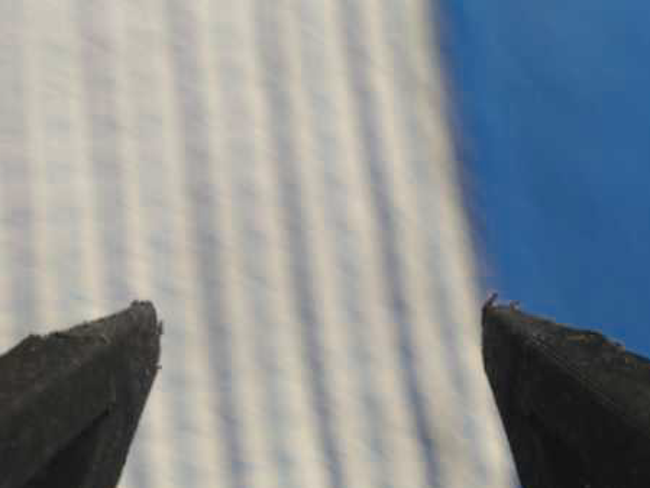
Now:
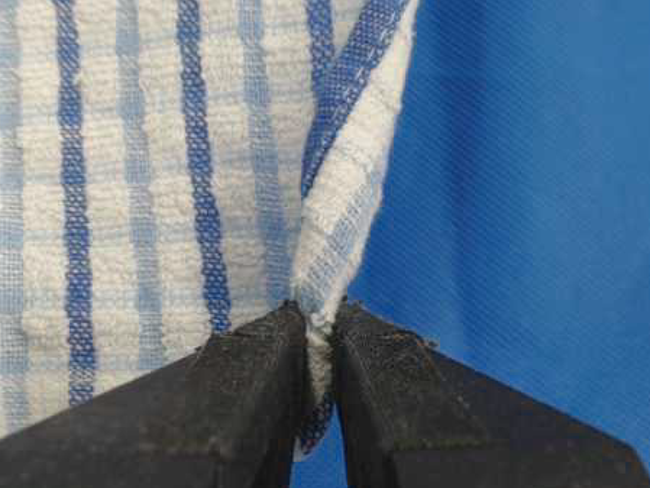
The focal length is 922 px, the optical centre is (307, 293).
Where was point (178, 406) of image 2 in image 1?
on the gripper
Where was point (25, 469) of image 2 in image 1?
on the gripper
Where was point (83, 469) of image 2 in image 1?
on the gripper
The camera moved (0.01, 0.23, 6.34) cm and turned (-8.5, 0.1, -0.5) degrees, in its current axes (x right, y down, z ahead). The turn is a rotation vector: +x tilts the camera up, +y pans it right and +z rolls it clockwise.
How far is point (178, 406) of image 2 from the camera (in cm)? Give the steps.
In image 1: it moves with the camera, so can't triangulate
Estimated depth ≈ 10.4 cm
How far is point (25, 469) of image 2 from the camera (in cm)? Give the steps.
In image 1: it moves with the camera, so can't triangulate
Estimated depth ≈ 8.7 cm
